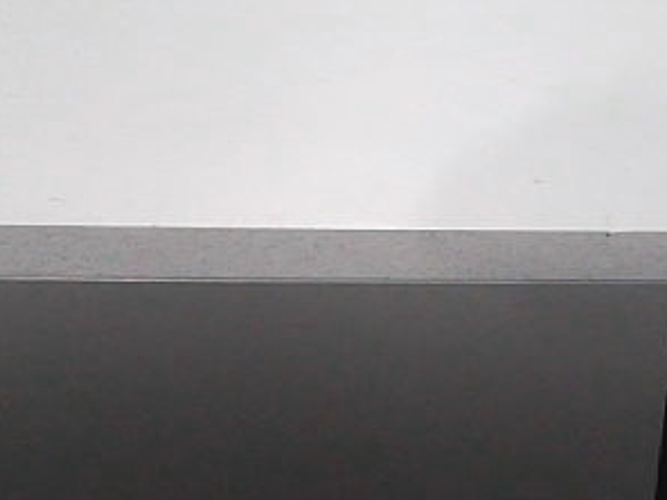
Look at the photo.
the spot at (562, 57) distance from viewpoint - 54.2 centimeters
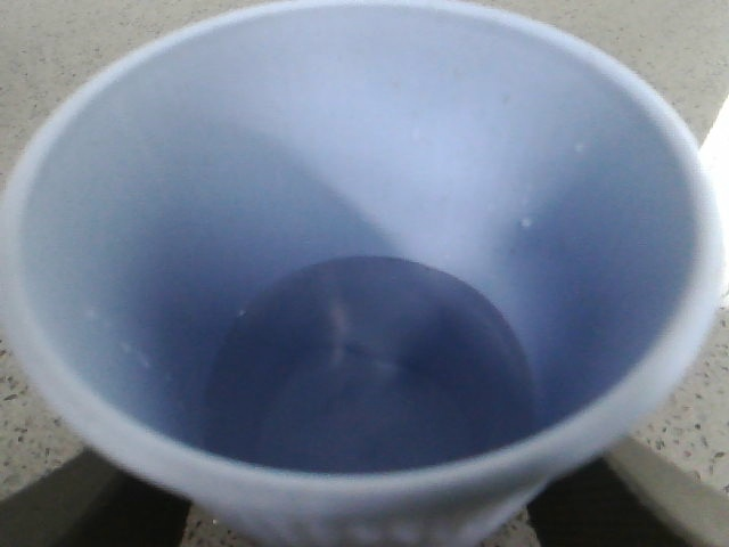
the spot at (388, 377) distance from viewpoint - 14.5 centimeters
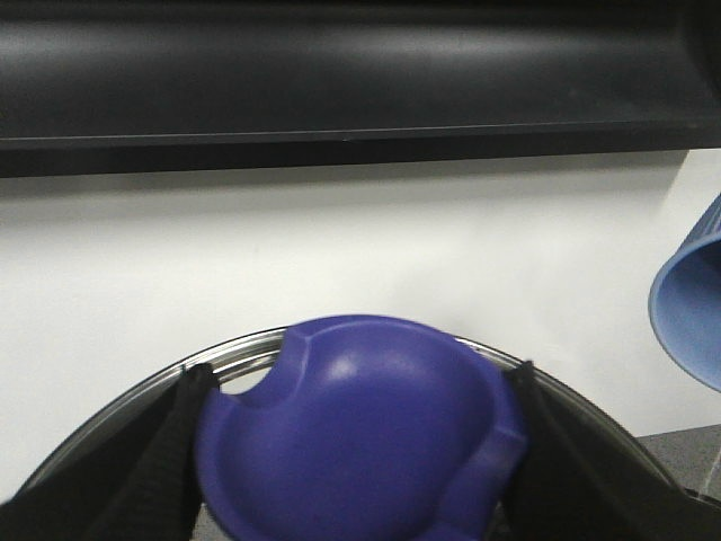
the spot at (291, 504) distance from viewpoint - 9.8 centimeters
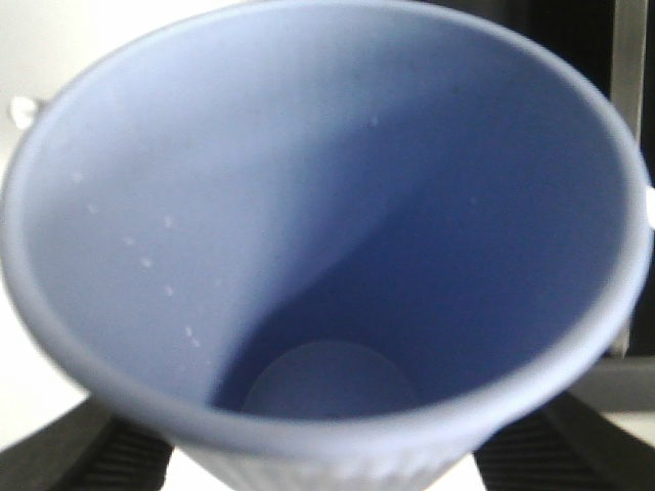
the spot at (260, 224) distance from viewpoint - 12.3 centimeters
